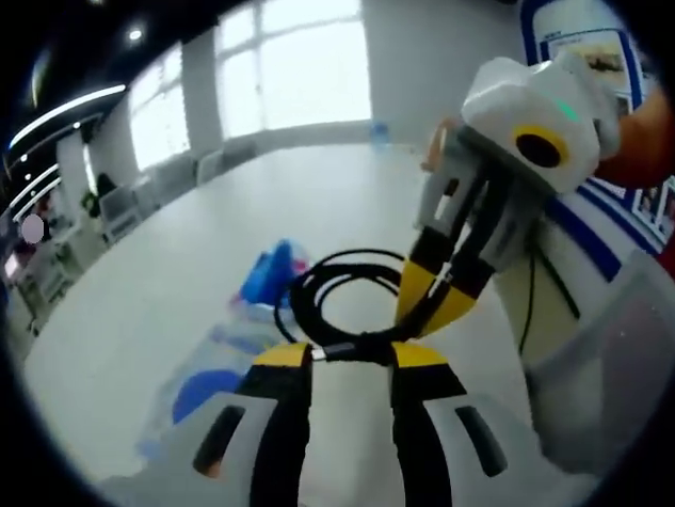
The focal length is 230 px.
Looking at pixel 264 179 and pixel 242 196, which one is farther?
pixel 264 179

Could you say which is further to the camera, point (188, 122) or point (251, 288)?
point (188, 122)

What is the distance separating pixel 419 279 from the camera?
0.428ft

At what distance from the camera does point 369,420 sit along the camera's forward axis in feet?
0.547

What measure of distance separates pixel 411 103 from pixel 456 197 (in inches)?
85.61

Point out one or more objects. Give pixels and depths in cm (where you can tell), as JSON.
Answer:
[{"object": "blue packet", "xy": [270, 278], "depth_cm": 30.9}, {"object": "coiled black cable", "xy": [302, 300]}, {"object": "white table", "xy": [158, 274], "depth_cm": 38.3}]

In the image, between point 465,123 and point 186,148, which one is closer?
point 465,123

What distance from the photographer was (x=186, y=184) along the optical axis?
1994 millimetres

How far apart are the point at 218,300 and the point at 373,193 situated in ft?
1.616

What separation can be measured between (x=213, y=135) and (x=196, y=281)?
277.5 cm

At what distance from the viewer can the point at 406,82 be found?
1.585 m

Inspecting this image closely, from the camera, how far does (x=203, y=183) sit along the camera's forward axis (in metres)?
1.078

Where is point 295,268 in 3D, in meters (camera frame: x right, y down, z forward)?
(-0.067, 0.024, 0.361)

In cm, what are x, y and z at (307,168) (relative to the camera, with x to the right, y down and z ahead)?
(-14.0, -39.1, 98.4)

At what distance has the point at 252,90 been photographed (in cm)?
190.7

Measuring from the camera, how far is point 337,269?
0.595ft

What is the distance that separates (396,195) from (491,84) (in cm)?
55.6

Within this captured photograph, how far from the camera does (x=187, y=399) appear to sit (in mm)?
164
